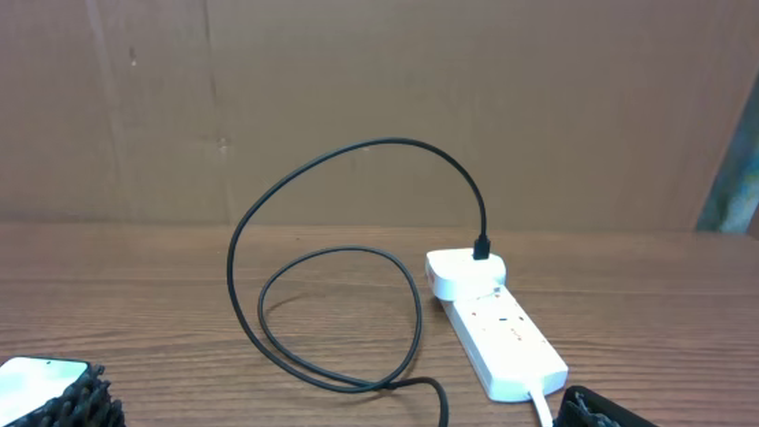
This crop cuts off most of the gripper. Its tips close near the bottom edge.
Query: Figure out whether the phone lies left or right of the hand.
Result: left
Query: How much more must the gripper move forward for its fingers to be level with the phone? Answer in meters. Just the number.
Result: 0.195
